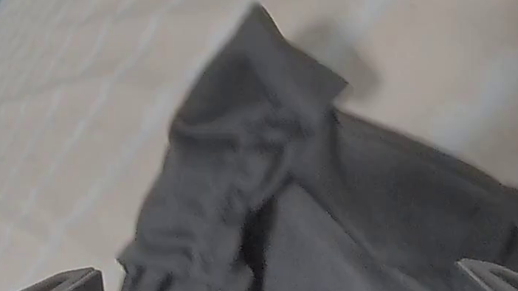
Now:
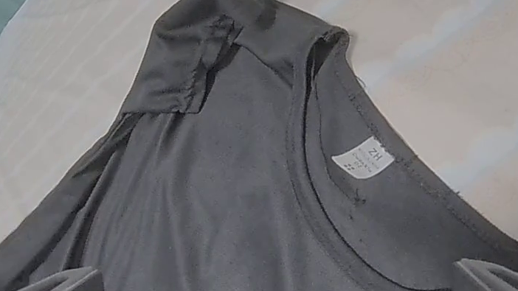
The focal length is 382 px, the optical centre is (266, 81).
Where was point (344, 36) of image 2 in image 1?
out of view
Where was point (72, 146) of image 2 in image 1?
out of view
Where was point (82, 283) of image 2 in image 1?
on the gripper
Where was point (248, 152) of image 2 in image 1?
out of view
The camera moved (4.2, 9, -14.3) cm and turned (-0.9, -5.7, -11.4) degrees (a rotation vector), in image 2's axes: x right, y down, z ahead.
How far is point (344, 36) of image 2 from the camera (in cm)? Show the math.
Match in image 1: out of view, so can't triangulate
Estimated depth: about 24.7 cm
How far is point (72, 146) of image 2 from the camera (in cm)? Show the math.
Match in image 1: out of view, so can't triangulate
Estimated depth: about 44.7 cm
